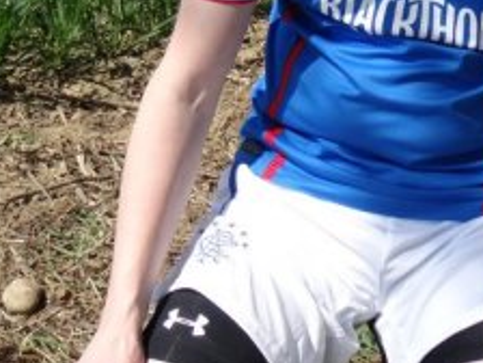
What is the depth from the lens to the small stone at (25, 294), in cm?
249.8
